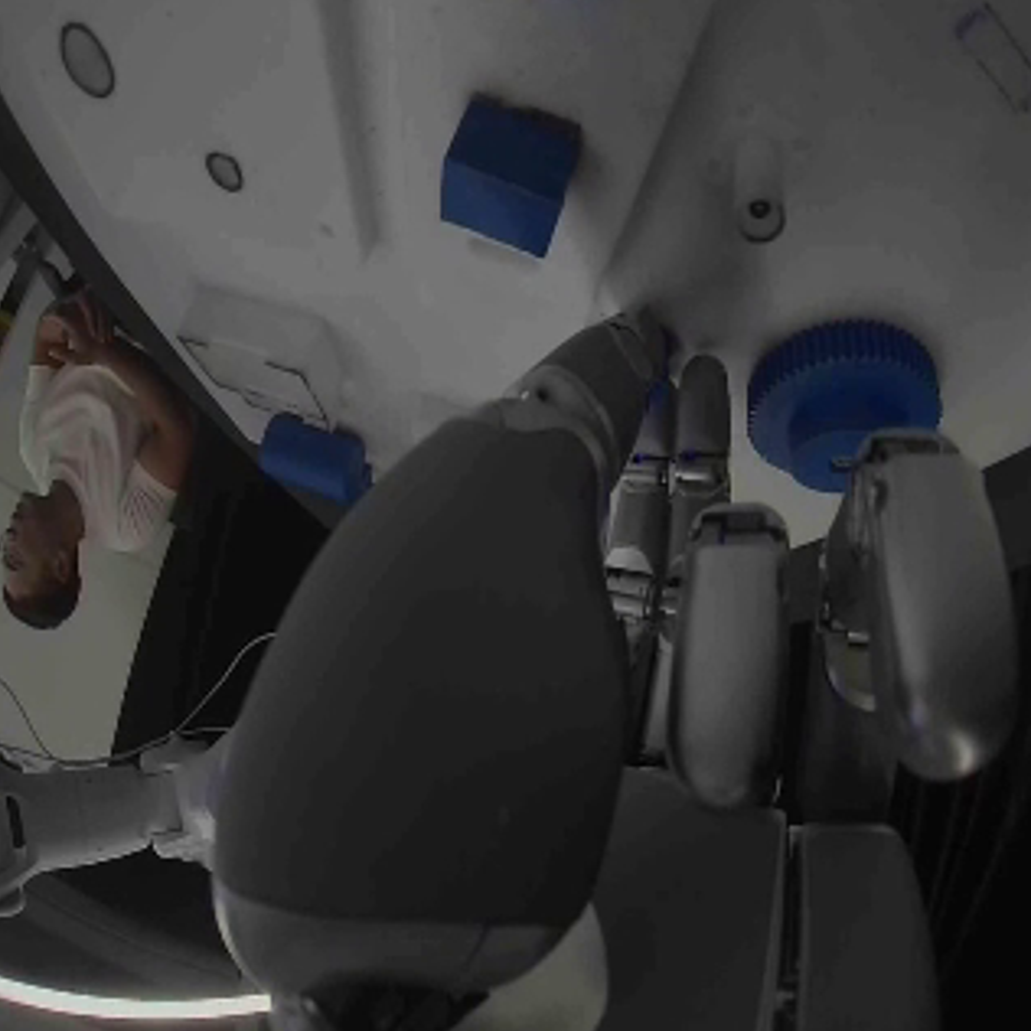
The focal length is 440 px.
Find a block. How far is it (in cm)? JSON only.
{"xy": [510, 171], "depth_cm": 6.8}
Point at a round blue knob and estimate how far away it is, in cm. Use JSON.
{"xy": [820, 393], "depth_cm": 10.9}
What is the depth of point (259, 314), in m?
0.15
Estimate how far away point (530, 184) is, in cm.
6.9
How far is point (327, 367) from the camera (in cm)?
17.0
